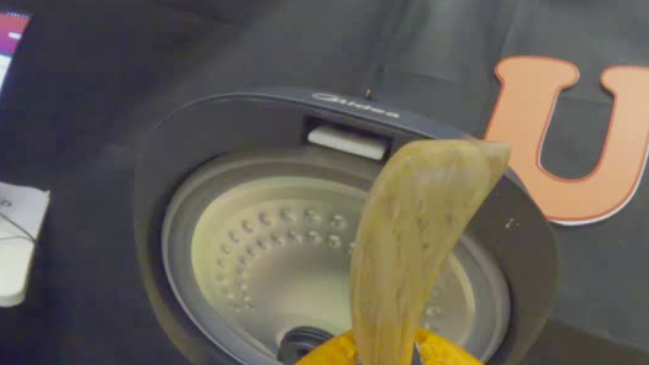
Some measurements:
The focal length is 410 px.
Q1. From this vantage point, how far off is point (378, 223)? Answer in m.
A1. About 0.091 m.

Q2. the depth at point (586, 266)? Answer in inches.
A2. About 20.2 in.

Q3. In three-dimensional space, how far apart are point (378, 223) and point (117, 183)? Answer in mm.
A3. About 941 mm.

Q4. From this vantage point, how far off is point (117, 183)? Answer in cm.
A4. About 88.3 cm.

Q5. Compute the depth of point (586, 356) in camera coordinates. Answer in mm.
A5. About 474 mm.

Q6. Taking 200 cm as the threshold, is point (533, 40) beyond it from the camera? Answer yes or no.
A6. No.

